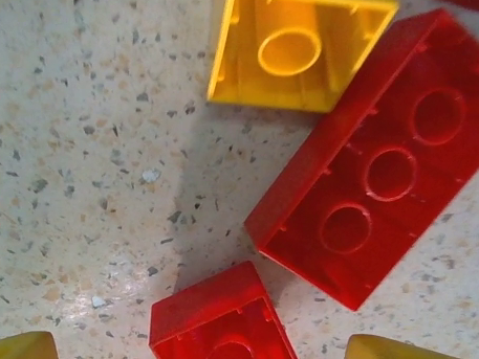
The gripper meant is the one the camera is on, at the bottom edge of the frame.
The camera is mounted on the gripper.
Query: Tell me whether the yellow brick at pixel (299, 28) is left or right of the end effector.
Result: Right.
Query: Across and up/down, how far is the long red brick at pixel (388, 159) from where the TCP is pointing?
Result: Right 1.8 in, up 1.5 in.
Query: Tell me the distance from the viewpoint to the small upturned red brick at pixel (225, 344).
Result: 4.3 in.
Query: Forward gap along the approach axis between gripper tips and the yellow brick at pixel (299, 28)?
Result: 0.9 in.
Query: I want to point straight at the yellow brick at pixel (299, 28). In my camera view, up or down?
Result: Up.
